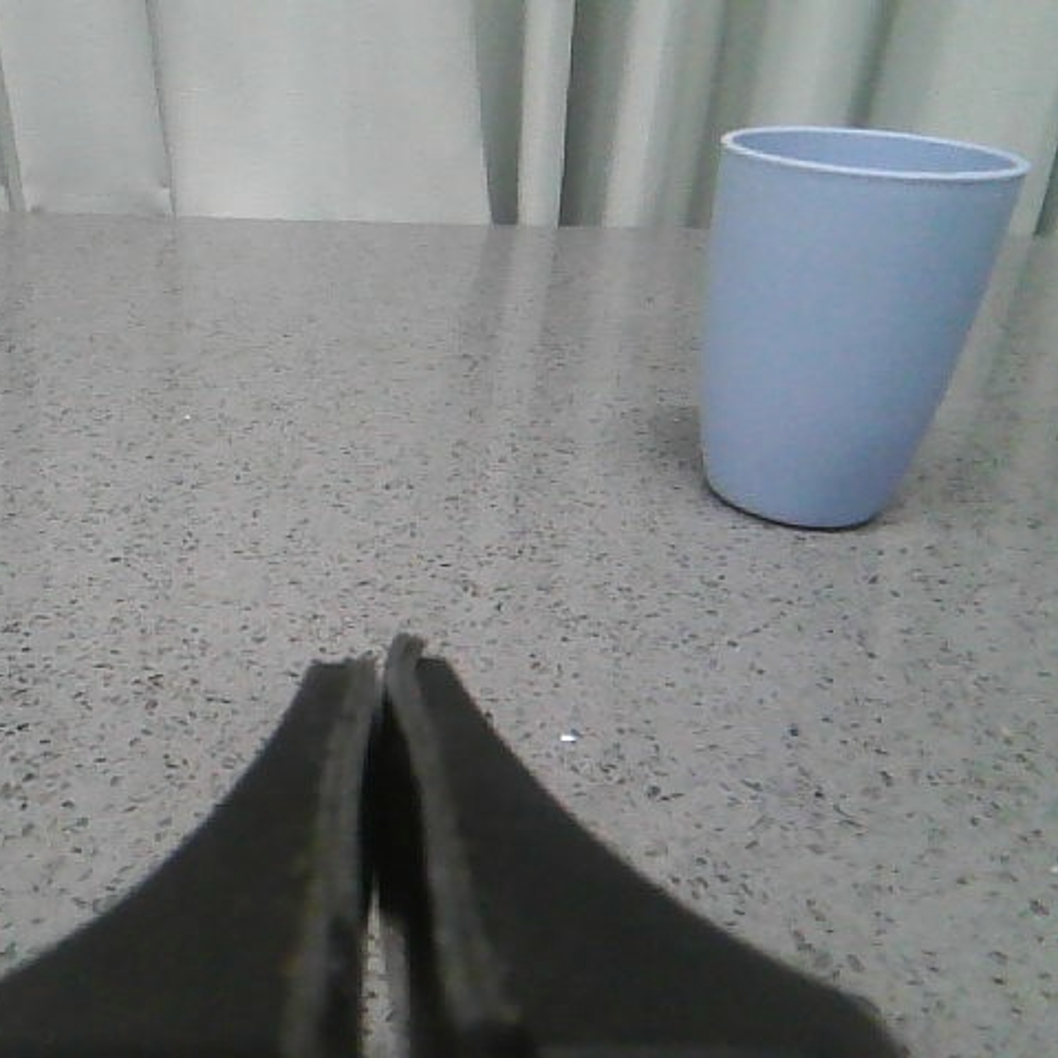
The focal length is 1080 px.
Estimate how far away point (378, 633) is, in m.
0.27
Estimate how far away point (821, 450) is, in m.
0.30
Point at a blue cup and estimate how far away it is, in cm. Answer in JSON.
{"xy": [856, 236], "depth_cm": 27.0}
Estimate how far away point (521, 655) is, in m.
0.26
